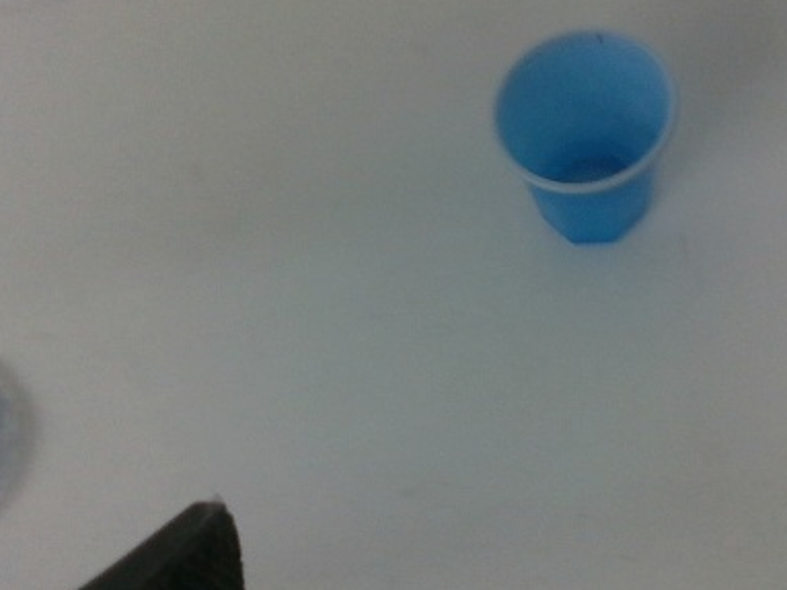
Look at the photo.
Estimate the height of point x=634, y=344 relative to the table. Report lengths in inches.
0.0
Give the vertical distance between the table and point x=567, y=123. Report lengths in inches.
1.4
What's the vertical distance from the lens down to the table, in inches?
15.0
